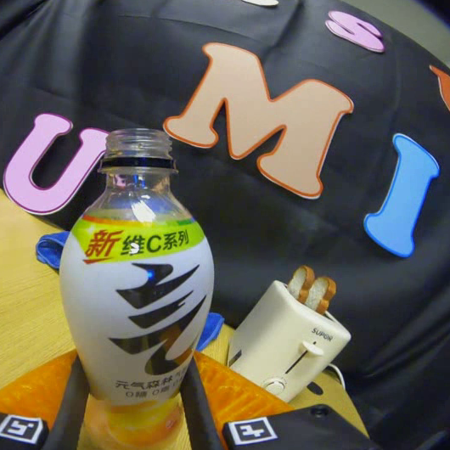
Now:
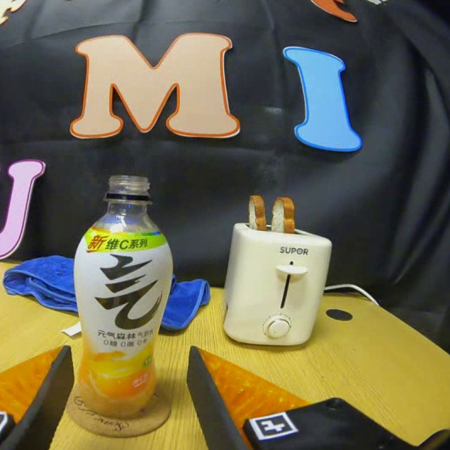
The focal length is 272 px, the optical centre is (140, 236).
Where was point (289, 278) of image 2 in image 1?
[306, 353]
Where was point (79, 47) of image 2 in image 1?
[207, 46]
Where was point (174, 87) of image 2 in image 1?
[281, 128]
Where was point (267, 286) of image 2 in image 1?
[285, 353]
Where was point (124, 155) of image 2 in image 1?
[202, 170]
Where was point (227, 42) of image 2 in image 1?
[349, 104]
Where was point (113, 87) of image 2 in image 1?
[223, 101]
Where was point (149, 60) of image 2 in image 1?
[269, 90]
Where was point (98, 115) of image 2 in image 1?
[198, 121]
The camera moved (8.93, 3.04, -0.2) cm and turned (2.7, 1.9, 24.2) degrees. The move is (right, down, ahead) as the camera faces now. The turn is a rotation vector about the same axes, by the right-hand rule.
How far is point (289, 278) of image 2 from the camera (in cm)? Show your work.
Match in image 1: (306, 353)
Lens distortion: too large to triangulate
Depth by eye ≈ 29.1 cm
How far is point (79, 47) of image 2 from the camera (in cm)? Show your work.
Match in image 1: (207, 46)
Lens distortion: too large to triangulate
Depth by eye ≈ 56.0 cm
